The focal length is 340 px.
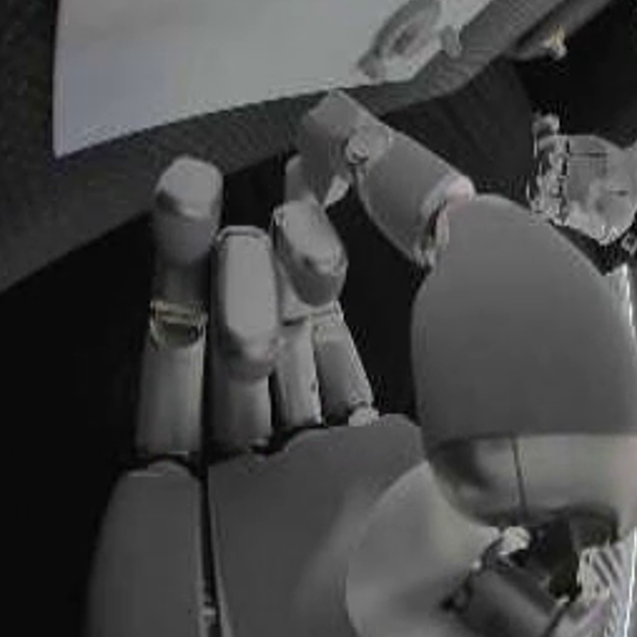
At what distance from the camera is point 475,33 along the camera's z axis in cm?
36.6

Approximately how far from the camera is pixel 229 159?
0.279 meters

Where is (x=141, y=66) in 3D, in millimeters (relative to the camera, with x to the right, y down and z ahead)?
(-80, -80, 118)

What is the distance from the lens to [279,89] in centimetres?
21.5

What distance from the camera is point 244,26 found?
0.134m

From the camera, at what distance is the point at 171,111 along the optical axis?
0.533 ft

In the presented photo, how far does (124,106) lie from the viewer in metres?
0.133

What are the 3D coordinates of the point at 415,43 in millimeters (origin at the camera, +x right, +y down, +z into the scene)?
(72, -171, 218)

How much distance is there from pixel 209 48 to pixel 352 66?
15.6 cm

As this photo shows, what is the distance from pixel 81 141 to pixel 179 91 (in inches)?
2.12

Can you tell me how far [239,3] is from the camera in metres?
0.118

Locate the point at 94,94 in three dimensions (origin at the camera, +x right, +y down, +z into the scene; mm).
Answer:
(-99, -68, 113)

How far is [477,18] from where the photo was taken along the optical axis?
0.308m

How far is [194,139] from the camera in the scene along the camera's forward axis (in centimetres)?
20.9

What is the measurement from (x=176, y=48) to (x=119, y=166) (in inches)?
3.26
